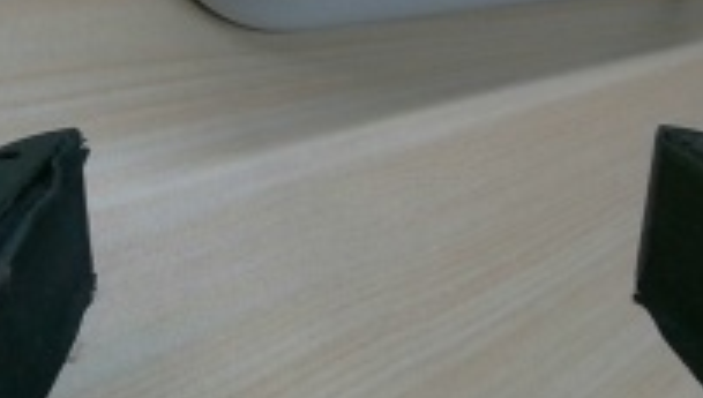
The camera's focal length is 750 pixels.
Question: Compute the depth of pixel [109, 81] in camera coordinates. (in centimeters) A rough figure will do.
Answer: About 17 centimeters.

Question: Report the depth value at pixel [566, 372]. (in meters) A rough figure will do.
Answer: About 0.21 meters.

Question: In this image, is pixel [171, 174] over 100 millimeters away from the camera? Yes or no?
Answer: Yes.

